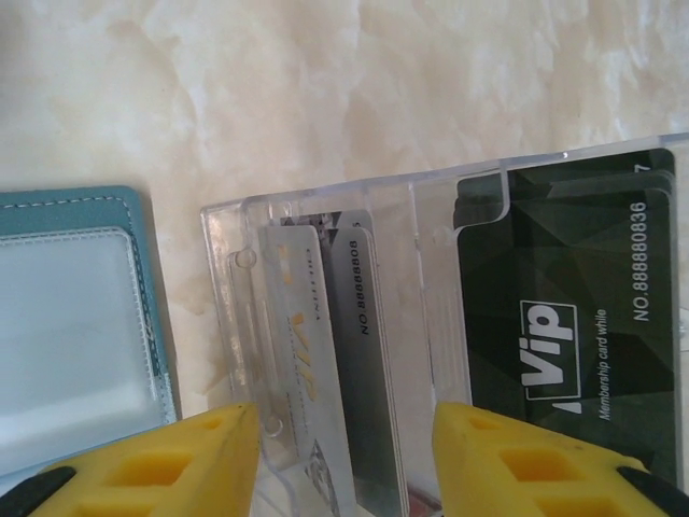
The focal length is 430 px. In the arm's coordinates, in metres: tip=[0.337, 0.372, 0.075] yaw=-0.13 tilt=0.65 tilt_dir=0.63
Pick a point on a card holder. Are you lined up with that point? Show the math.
Card holder: pixel (75, 324)
Where the gripper would land, going straight down: (310, 397)
Gap right in the picture ≈ -0.054 m
Gap up in the picture ≈ 0.018 m
Picture right, in the arm's axes = (cos(yaw), sin(yaw)) = (cos(-0.13), sin(-0.13)) = (0.992, -0.130)
Picture up, in the arm's axes = (-sin(yaw), cos(yaw)) = (0.130, 0.992)
Move = gap right × picture right + gap up × picture up = -0.054 × (0.992, -0.130) + 0.018 × (0.130, 0.992) = (-0.051, 0.025) m
New position = tip + move = (0.337, 0.372) + (-0.051, 0.025) = (0.286, 0.397) m
Length of the move = √((-0.051)² + 0.025²) = 0.057 m
Lined up (within 0.02 m)? 0.057 ≥ 0.02, so no
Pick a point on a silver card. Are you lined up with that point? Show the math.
Silver card: pixel (361, 357)
Where the gripper would land, going straight down: (310, 397)
Gap right in the picture ≈ 0.012 m
Gap up in the picture ≈ 0.011 m
Picture right, in the arm's axes = (cos(yaw), sin(yaw)) = (cos(-0.13), sin(-0.13)) = (0.992, -0.130)
Picture up, in the arm's axes = (-sin(yaw), cos(yaw)) = (0.130, 0.992)
Move = gap right × picture right + gap up × picture up = 0.012 × (0.992, -0.130) + 0.011 × (0.130, 0.992) = (0.013, 0.009) m
New position = tip + move = (0.337, 0.372) + (0.013, 0.009) = (0.350, 0.381) m
Length of the move = √(0.013² + 0.009²) = 0.016 m
Lined up (within 0.02 m)? 0.016 < 0.02, so yes
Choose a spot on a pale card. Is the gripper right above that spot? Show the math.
Pale card: pixel (296, 345)
Where the gripper would land, going straight down: (310, 397)
Gap right in the picture ≈ 0.000 m
Gap up in the picture ≈ 0.012 m
Picture right, in the arm's axes = (cos(yaw), sin(yaw)) = (cos(-0.13), sin(-0.13)) = (0.992, -0.130)
Picture up, in the arm's axes = (-sin(yaw), cos(yaw)) = (0.130, 0.992)
Move = gap right × picture right + gap up × picture up = 0.000 × (0.992, -0.130) + 0.012 × (0.130, 0.992) = (0.002, 0.012) m
New position = tip + move = (0.337, 0.372) + (0.002, 0.012) = (0.339, 0.384) m
Length of the move = √(0.002² + 0.012²) = 0.012 m
Lined up (within 0.02 m)? 0.012 < 0.02, so yes
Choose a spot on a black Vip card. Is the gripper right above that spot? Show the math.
Black Vip card: pixel (571, 324)
Where the gripper would land, going straight down: (310, 397)
Gap right in the picture ≈ 0.056 m
Gap up in the picture ≈ 0.019 m
Picture right, in the arm's axes = (cos(yaw), sin(yaw)) = (cos(-0.13), sin(-0.13)) = (0.992, -0.130)
Picture up, in the arm's axes = (-sin(yaw), cos(yaw)) = (0.130, 0.992)
Move = gap right × picture right + gap up × picture up = 0.056 × (0.992, -0.130) + 0.019 × (0.130, 0.992) = (0.058, 0.012) m
New position = tip + move = (0.337, 0.372) + (0.058, 0.012) = (0.395, 0.384) m
Length of the move = √(0.058² + 0.012²) = 0.059 m
Lined up (within 0.02 m)? 0.059 ≥ 0.02, so no
